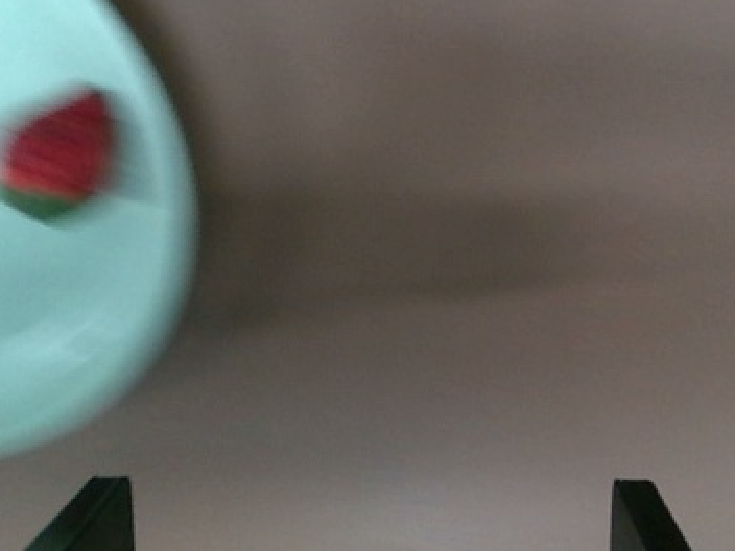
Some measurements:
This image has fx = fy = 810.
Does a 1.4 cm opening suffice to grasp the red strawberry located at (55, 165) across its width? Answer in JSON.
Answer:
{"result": false}
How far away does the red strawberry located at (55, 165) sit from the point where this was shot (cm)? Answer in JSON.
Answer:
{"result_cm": 22.1}
